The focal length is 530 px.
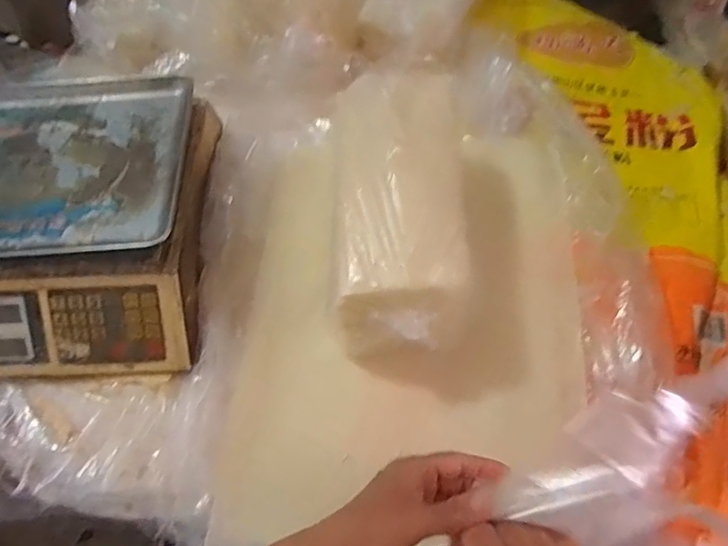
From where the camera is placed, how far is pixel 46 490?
18.93 inches

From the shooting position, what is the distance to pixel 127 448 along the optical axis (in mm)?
495

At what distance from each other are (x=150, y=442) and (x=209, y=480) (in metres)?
0.071

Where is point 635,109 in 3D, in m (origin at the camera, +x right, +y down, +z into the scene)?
(0.356, -0.210, 0.703)

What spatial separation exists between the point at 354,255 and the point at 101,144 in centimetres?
31.5

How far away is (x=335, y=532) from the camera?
327 mm

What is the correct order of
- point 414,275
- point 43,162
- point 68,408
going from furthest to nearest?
point 43,162
point 68,408
point 414,275

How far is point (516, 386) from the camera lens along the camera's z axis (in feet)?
1.643

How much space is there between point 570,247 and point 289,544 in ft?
1.381

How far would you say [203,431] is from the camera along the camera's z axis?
0.496 metres

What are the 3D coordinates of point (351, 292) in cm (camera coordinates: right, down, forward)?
(-1.0, 1.9, 46.0)

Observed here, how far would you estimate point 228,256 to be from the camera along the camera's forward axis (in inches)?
22.60

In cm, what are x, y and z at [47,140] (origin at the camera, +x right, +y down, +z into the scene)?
(-34.0, -14.0, 58.8)

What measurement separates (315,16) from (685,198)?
505 millimetres

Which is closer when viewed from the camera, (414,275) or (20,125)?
(414,275)

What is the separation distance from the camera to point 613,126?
0.689 m

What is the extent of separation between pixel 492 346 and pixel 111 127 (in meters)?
0.470

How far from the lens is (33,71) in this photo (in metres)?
0.733

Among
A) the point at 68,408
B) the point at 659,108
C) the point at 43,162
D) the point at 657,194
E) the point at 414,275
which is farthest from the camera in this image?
the point at 659,108

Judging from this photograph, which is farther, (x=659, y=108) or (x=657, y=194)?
(x=659, y=108)

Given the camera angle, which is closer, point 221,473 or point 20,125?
point 221,473

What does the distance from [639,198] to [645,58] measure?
0.247m

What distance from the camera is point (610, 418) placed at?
1.057 ft
